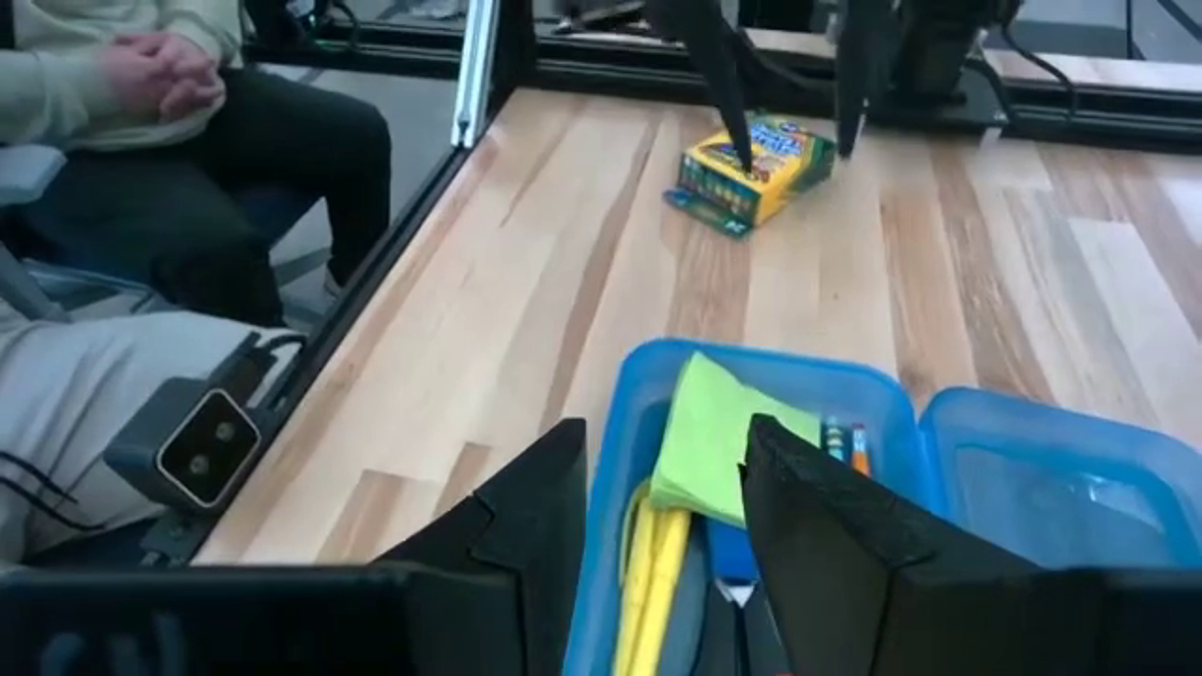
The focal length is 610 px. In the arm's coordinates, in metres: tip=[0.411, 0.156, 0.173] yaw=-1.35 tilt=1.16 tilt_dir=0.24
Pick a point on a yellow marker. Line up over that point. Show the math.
Yellow marker: at (673, 519)
Where the gripper would land: below the image
Gap right in the image ≈ 0.013 m
Gap up in the image ≈ 0.074 m
Image right, in the arm's axes = (cos(yaw), sin(yaw)) = (cos(-1.35), sin(-1.35)) = (0.219, -0.976)
Image up, in the arm's axes = (-sin(yaw), cos(yaw)) = (0.976, 0.219)
Move = gap right × image right + gap up × image up = 0.013 × (0.219, -0.976) + 0.074 × (0.976, 0.219) = (0.075, 0.004) m
Goal = tip + move = (0.411, 0.156) + (0.075, 0.004) = (0.486, 0.160) m
Distance to move = √(0.075² + 0.004²) = 0.075 m
Lined up to begin with (within 0.02 m)? 0.075 ≥ 0.02, so no
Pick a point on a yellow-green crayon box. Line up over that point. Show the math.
Yellow-green crayon box: at (727, 198)
Where the gripper would land: below the image
Gap right in the image ≈ 0.066 m
Gap up in the image ≈ 0.312 m
Image right, in the arm's axes = (cos(yaw), sin(yaw)) = (cos(-1.35), sin(-1.35)) = (0.219, -0.976)
Image up, in the arm's axes = (-sin(yaw), cos(yaw)) = (0.976, 0.219)
Move = gap right × image right + gap up × image up = 0.066 × (0.219, -0.976) + 0.312 × (0.976, 0.219) = (0.319, 0.004) m
Goal = tip + move = (0.411, 0.156) + (0.319, 0.004) = (0.730, 0.160) m
Distance to move = √(0.319² + 0.004²) = 0.319 m
Lined up to begin with (within 0.02 m)? 0.319 ≥ 0.02, so no
